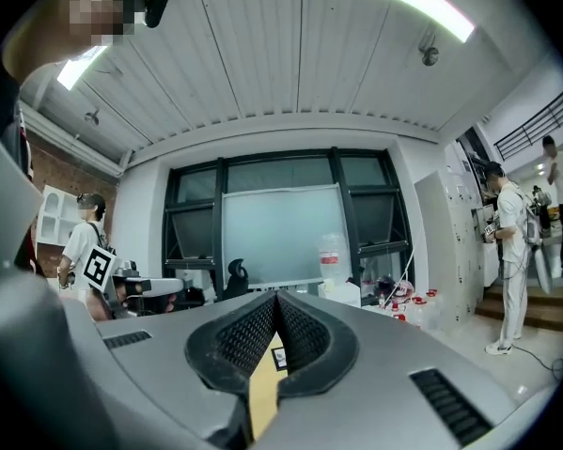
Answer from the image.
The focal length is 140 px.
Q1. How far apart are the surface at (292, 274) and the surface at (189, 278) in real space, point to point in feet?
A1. 4.8 ft

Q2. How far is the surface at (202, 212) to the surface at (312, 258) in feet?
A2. 5.4 ft

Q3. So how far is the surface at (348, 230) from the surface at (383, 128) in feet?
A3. 5.2 ft

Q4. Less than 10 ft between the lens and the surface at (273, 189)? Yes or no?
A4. yes

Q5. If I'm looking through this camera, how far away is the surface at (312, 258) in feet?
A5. 5.7 ft

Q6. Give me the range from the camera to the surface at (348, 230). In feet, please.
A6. 5.5 ft

